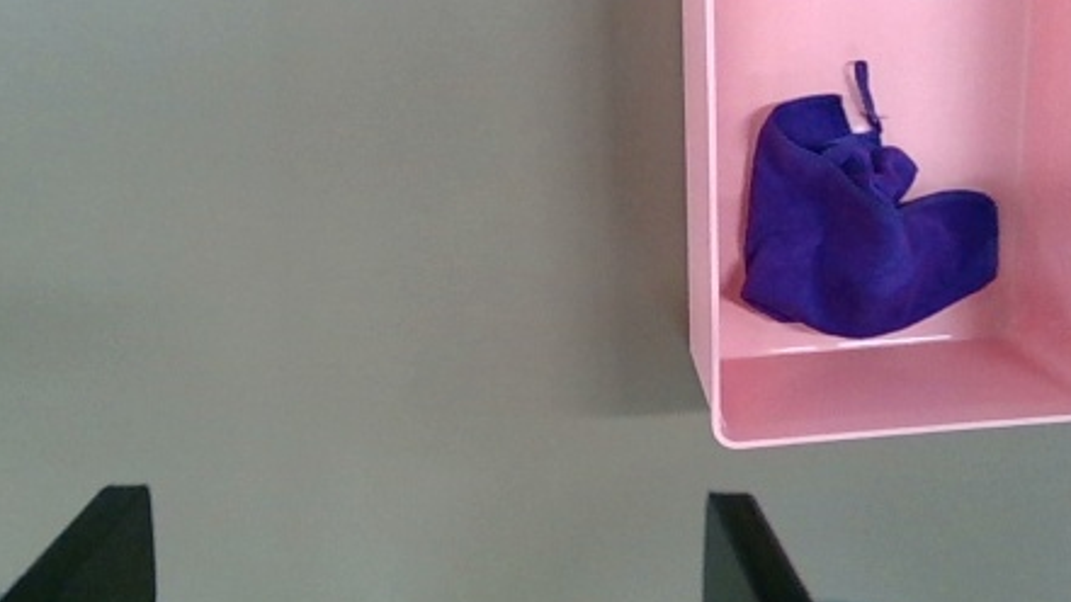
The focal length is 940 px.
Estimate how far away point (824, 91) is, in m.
0.594
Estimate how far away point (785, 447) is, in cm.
65.0
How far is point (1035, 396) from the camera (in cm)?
56.2
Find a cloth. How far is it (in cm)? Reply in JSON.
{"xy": [848, 239], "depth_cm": 57.5}
